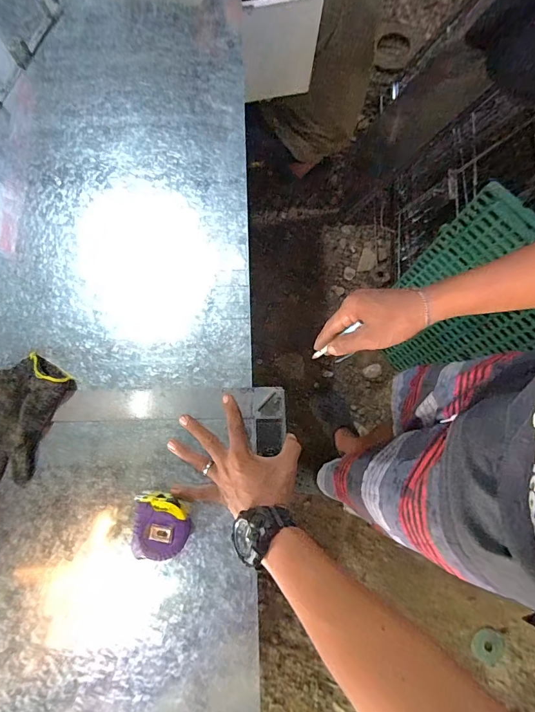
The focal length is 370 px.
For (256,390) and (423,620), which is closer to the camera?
(256,390)

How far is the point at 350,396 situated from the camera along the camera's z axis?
1.328m

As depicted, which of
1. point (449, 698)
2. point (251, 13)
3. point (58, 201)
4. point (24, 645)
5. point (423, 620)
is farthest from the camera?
point (423, 620)

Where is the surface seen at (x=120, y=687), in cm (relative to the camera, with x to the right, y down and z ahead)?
(-18.4, 41.1, 43.6)

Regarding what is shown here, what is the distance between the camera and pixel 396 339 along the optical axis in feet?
1.425

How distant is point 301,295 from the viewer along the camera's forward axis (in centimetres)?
139.3

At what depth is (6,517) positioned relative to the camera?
463 mm

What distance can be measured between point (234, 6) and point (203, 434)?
0.837 meters

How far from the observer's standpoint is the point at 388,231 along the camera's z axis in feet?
4.679

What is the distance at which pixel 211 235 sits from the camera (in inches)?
22.24

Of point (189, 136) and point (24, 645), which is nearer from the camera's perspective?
point (24, 645)

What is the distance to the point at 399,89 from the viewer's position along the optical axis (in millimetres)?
1478

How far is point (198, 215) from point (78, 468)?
0.413 m

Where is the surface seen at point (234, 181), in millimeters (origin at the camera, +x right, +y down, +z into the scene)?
(-57, -277, 588)

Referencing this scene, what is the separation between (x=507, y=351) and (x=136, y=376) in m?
0.562

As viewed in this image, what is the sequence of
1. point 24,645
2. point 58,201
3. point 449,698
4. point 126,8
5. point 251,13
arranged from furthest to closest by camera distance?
point 251,13, point 126,8, point 58,201, point 24,645, point 449,698

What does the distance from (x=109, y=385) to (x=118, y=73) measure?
21.18 inches

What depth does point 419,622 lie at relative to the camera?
1187mm

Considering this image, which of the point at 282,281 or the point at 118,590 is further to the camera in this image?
the point at 282,281

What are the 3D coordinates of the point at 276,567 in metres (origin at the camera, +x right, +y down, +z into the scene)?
(0.007, 0.213, 0.370)

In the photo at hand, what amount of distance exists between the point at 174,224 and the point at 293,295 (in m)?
0.855

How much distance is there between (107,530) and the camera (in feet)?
1.529

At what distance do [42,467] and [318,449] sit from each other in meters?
0.919
